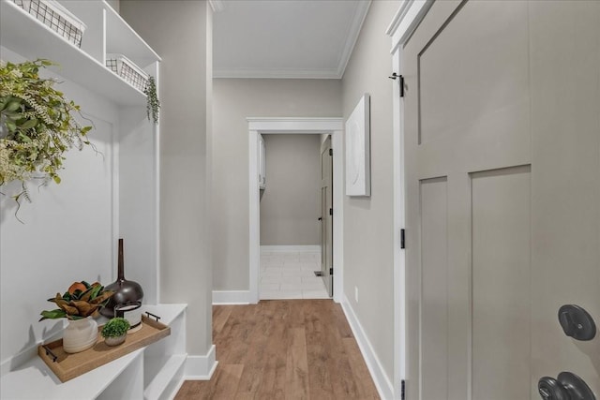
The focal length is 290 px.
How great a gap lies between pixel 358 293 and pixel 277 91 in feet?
7.89

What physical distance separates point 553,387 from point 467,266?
0.37 m

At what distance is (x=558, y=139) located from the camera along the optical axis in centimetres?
59

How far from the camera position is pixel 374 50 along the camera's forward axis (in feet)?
6.40

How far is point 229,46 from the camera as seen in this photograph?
9.25 ft

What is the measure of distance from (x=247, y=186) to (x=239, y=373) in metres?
1.94

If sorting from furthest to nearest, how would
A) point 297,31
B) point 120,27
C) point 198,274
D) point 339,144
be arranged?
1. point 339,144
2. point 297,31
3. point 198,274
4. point 120,27

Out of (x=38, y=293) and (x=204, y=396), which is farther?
(x=204, y=396)

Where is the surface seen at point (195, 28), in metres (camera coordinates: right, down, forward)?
(-0.72, -1.19, 1.98)

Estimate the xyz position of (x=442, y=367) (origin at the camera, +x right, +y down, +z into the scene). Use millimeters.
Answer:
(524, 619, 1058)

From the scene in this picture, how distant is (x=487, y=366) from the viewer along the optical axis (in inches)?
32.0

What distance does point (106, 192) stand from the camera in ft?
5.85

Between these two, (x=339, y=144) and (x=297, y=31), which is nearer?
(x=297, y=31)

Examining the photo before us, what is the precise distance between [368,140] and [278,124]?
5.01 ft

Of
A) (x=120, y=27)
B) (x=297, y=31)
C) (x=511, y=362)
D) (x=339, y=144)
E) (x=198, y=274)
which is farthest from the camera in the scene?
(x=339, y=144)

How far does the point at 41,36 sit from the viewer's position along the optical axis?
1063mm

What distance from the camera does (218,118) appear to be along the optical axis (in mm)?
3373

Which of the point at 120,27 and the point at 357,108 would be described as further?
the point at 357,108

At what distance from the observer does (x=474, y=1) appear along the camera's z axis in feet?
2.81

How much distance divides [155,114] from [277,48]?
1.54 meters

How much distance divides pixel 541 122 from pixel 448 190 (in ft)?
1.32

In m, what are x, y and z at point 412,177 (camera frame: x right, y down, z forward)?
(0.51, -0.10, 1.31)

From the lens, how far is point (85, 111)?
61.9 inches
